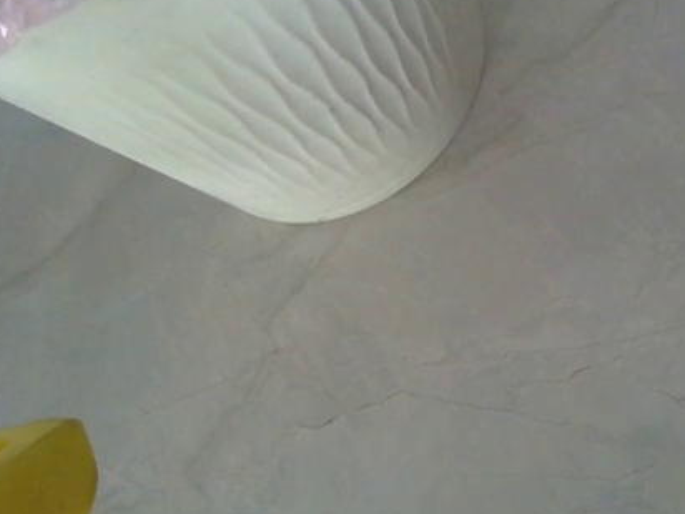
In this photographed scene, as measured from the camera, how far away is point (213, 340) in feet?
1.382

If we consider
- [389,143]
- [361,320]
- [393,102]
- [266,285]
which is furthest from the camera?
[266,285]

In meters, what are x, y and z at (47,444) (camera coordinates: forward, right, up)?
(0.088, -0.037, -0.024)

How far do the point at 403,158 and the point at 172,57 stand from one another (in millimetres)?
165

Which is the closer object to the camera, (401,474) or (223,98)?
(223,98)

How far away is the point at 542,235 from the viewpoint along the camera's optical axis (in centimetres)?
35.0

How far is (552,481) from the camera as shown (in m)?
0.318

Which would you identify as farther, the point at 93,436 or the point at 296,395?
the point at 93,436

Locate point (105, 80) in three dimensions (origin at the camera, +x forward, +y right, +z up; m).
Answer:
(0.234, -0.083, 0.062)

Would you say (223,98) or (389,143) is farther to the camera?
(389,143)

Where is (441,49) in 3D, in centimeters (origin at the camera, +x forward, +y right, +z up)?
(32.0, 5.0, 10.5)

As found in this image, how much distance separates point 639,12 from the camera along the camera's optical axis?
360 millimetres

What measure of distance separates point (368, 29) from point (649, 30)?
0.650 ft

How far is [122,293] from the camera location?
1.517 feet

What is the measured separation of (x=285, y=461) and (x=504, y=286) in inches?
6.16

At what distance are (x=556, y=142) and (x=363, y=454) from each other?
8.03 inches

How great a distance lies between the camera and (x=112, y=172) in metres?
0.499

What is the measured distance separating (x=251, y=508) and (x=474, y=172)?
22.7 cm

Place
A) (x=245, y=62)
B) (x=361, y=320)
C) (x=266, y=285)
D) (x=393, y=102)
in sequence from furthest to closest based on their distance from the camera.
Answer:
(x=266, y=285) → (x=361, y=320) → (x=393, y=102) → (x=245, y=62)

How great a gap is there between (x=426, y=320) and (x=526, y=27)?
19.1cm

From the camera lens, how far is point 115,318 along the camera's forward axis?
45.9 centimetres

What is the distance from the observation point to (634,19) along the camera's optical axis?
360 mm

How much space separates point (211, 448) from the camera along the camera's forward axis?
1.316 feet
